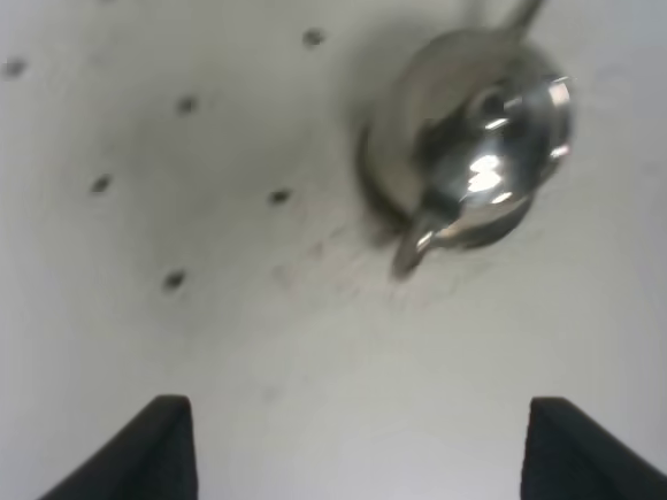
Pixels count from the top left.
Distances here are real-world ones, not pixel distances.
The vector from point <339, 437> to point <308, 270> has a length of 8.6 cm.
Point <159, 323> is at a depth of 35.9 cm.
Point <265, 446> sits 35.4 cm from the camera.
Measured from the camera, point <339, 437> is 35.5 cm away.
